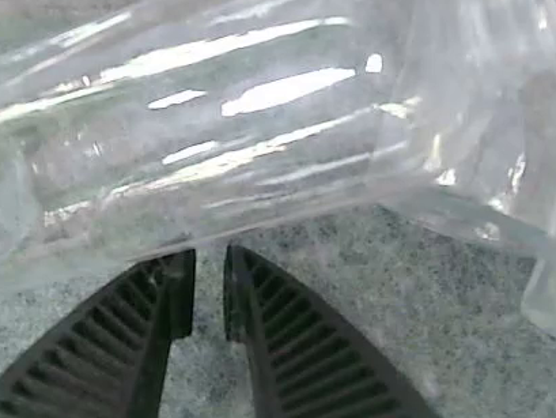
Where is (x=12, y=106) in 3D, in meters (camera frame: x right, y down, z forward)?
(-0.057, -0.022, 0.130)

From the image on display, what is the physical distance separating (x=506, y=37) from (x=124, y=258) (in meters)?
0.10

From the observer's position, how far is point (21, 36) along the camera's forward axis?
0.445 feet

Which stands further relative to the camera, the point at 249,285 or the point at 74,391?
the point at 249,285

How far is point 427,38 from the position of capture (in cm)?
13.7

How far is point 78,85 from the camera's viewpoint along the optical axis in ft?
0.43

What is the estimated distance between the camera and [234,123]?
132 mm

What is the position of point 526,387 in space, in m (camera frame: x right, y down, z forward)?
(0.057, 0.041, 0.147)

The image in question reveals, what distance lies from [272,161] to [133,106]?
0.03 meters

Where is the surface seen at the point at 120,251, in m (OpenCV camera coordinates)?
(-0.035, 0.009, 0.135)

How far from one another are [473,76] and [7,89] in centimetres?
10.4

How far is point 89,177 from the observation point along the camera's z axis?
130 millimetres

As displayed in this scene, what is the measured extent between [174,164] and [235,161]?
0.01 metres

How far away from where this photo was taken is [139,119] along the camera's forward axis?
13.0cm

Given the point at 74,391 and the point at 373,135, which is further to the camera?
the point at 373,135

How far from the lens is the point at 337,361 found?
0.10m

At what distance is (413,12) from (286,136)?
4.1 cm

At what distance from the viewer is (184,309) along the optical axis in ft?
0.39

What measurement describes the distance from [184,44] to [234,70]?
13 millimetres

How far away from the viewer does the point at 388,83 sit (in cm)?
13.4

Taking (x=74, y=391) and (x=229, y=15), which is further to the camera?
(x=229, y=15)
